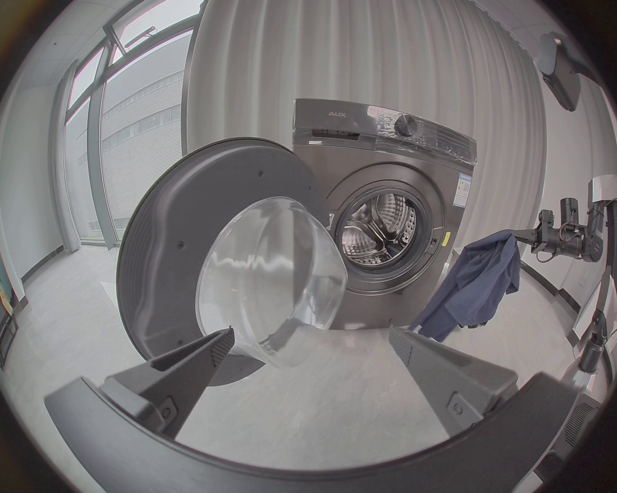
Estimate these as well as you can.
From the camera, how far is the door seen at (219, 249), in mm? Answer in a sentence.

The door seen at (219, 249) appears at a camera distance of 182 millimeters.

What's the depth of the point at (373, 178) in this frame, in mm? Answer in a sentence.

Measured from the camera, the point at (373, 178) is 437 millimeters away.

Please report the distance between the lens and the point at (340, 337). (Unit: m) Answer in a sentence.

In camera coordinates, the point at (340, 337) has a depth of 0.696 meters.

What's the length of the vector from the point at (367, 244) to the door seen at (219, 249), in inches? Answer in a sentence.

The estimated distance from the door seen at (219, 249) to the point at (367, 244) is 31.7 inches.

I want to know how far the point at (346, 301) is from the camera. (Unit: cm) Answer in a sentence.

The point at (346, 301) appears at a camera distance of 63.6 centimeters.

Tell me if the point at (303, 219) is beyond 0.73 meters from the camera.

no

